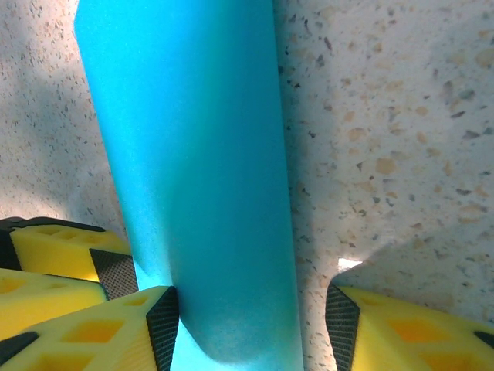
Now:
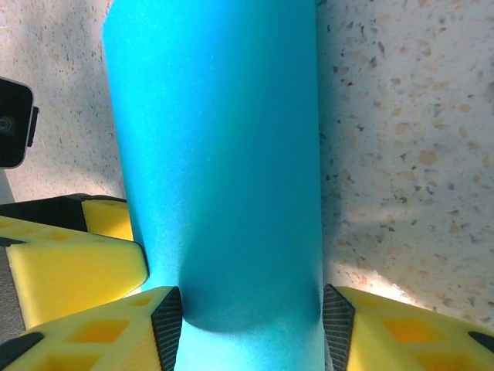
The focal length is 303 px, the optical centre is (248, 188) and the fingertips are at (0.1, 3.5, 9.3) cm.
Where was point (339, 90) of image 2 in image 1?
[286, 92]
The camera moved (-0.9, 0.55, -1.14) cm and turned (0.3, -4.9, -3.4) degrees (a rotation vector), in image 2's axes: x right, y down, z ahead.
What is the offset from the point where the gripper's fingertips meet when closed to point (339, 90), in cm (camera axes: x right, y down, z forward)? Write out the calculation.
Same point in image 1: (286, 92)
Lens distortion: small
With the camera's turn undone = (286, 92) rotated by (-0.3, 4.9, 3.4) degrees = (318, 96)
Shift in x = 318 - 339 = -21 px
Pixels from centre = 318 - 248 = 70 px
Depth = (focal length · move right - pixels from centre · move ahead) / shift = (303 · (-0.9) - 70 · (-1.14)) / (-21) = (-272.7 - (-79.8)) / (-21) = -192.9 / (-21) = 9.2 cm
Right of the camera = (x - centre x) · depth / focal length = (339 - 248) · 9.2 / 303 = 2.8 cm
Down from the camera = (y - centre y) · depth / focal length = (90 - 188) · 9.2 / 303 = -3.0 cm
Offset = (right, down, depth) - fingertips = (2.8, -3.0, 9.2) - (0.1, 3.5, 9.3) = (2.7, -6.5, -0.1) cm
Between the fingers? no
